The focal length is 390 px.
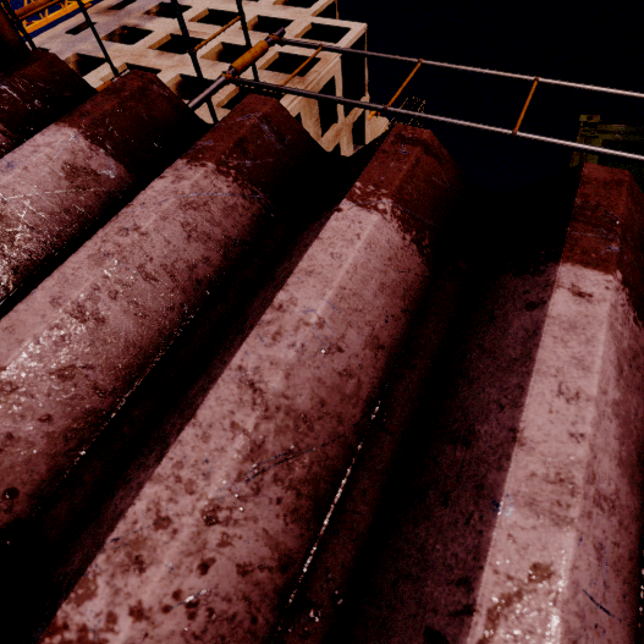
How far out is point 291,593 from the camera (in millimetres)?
649

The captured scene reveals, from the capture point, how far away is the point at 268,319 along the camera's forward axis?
778 mm

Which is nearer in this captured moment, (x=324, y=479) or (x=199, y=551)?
(x=199, y=551)

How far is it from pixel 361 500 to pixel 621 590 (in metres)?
0.41

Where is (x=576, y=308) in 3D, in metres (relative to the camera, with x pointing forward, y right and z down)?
(0.71, 0.48, -0.03)

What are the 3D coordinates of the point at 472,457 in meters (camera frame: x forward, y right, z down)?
(0.64, 0.25, 0.23)

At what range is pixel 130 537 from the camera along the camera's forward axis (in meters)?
0.59

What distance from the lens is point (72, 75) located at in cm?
158

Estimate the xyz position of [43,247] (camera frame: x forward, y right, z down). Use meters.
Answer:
(1.14, -0.77, -0.21)

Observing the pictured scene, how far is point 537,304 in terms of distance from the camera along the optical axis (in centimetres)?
75

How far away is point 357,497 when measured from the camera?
716 millimetres

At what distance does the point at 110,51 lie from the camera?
24.4 meters

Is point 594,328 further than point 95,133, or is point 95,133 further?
point 95,133

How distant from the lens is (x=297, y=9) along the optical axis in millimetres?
25545

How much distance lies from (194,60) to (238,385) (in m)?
2.28

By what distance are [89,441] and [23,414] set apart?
0.13m

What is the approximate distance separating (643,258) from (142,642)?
1169mm

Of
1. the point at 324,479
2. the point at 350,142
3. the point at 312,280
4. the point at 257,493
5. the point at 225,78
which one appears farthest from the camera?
the point at 350,142

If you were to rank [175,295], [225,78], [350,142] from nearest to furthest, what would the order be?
1. [175,295]
2. [225,78]
3. [350,142]

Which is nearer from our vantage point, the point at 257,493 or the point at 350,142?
the point at 257,493

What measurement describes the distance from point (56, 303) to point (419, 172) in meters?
0.90

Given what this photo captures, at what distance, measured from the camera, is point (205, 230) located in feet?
3.41

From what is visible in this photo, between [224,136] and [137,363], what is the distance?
686 mm
